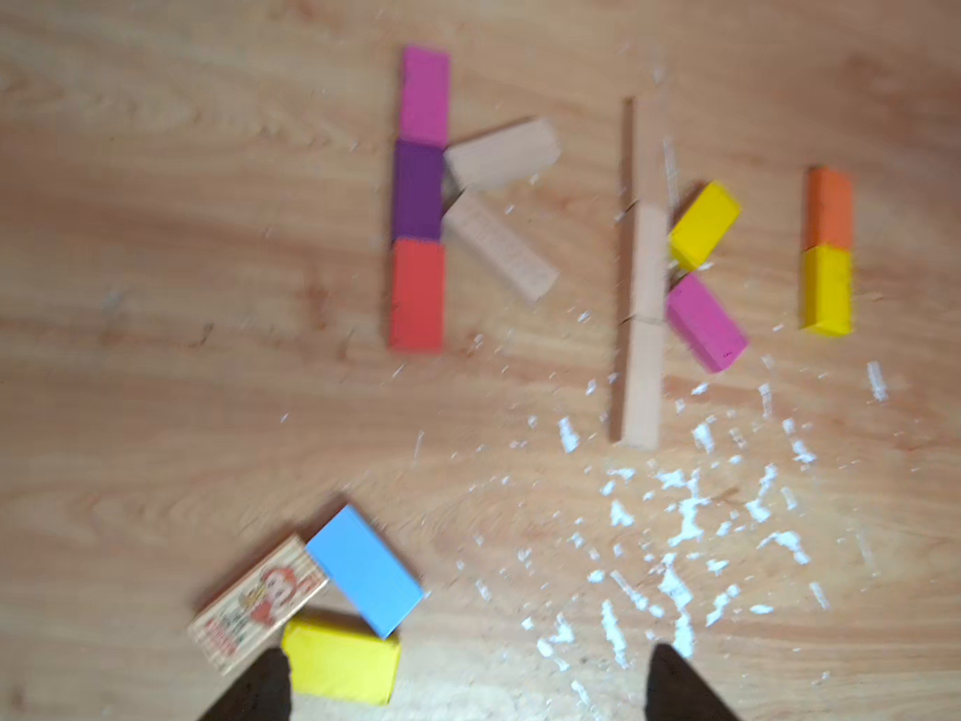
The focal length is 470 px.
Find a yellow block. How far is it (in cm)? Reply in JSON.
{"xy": [344, 664], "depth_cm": 23.1}
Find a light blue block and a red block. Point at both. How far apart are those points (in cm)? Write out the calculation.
Light blue block: pixel (349, 551), depth ≈ 23.9 cm
Red block: pixel (419, 257), depth ≈ 27.1 cm
Gap in the image plane ≈ 15.3 cm
Depth gap = 27.1 - 23.9 = 3.2 cm
Total distance = √(gap in the image plane² + depth gap²) = √(15.3² + 3.2²) = 15.6 cm
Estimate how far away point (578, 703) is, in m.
0.267
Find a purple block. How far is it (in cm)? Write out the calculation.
Location: (698, 318)
Opposite edges: (674, 288), (733, 362)
Apparent span = √((733 - 674)² + (362 - 288)²) = 95 px
Physical span ≈ 6.1 cm
Distance from the camera = focal length × physical span / apparent span = 470 × 6.1 / 95 = 30.2 cm
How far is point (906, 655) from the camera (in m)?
0.326
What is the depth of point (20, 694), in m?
0.211
